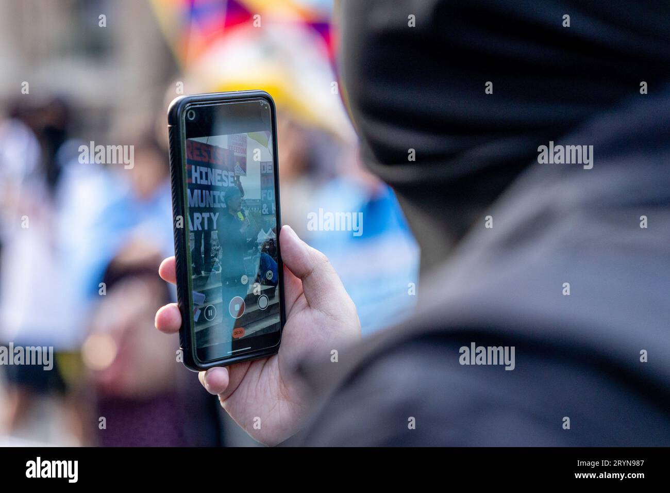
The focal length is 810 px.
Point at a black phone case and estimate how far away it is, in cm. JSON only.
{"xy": [183, 231], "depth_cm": 45.3}
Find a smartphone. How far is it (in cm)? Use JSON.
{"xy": [225, 227], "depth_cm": 46.8}
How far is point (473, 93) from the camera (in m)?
0.376
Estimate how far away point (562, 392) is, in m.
0.256
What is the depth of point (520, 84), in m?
0.367
